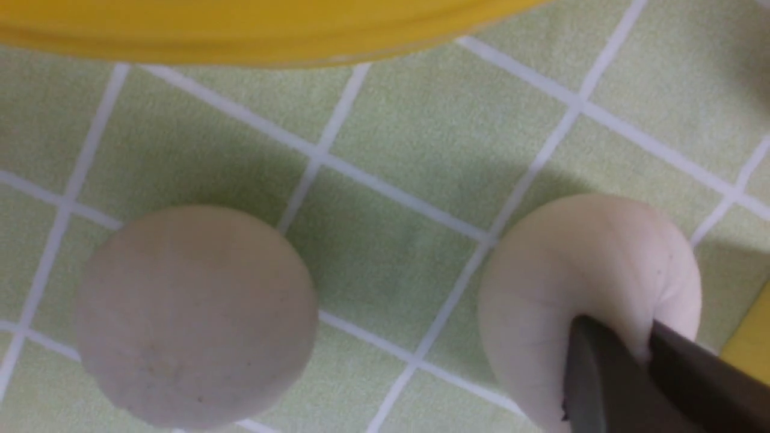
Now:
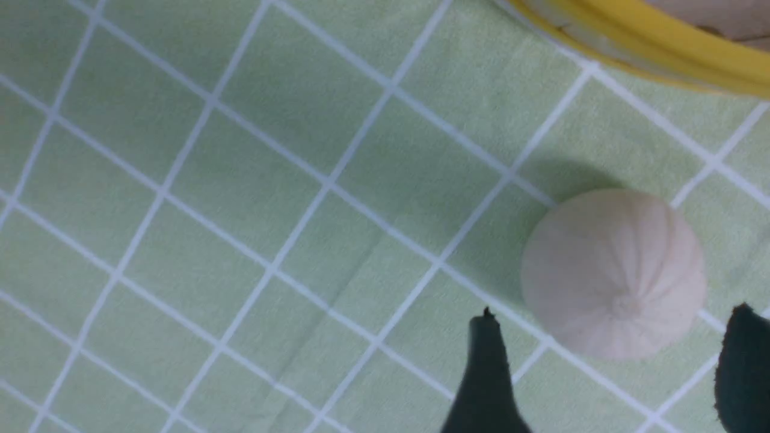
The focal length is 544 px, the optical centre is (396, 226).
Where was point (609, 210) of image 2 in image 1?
[135, 243]
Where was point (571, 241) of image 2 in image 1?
[88, 293]
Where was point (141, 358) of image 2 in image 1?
out of view
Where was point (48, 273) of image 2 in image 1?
out of view
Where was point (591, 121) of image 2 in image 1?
[152, 120]
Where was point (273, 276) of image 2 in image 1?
out of view
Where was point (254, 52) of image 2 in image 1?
out of view
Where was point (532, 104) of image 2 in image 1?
[67, 107]
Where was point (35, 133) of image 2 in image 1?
out of view
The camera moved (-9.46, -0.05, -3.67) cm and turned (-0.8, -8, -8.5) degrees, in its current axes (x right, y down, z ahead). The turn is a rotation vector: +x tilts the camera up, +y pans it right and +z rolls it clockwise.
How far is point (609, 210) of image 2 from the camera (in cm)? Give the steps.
In image 1: (135, 243)
Lens distortion: small
With the camera's turn undone = (135, 243) rotated by (0.8, 8, 8.5) degrees = (224, 203)
Shift in x = 224 - 609 = -385 px
Pixels from centre = 224 - 396 = -172 px
Depth = (focal length * move right - pixels from centre * move ahead) / shift = (544 * (-9.46) - (-172) * (-3.67)) / (-385) = (-5146.24 - 631.24) / (-385) = -5777.48 / (-385) = 15.0 cm
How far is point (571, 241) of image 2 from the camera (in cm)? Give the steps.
In image 1: (88, 293)
Lens distortion: small
With the camera's turn undone = (88, 293) rotated by (0.8, 8, 8.5) degrees = (176, 243)
Shift in x = 176 - 571 = -395 px
Pixels from centre = 176 - 396 = -220 px
Depth = (focal length * move right - pixels from centre * move ahead) / shift = (544 * (-9.46) - (-220) * (-3.67)) / (-395) = (-5146.24 - 807.4) / (-395) = -5953.64 / (-395) = 15.1 cm
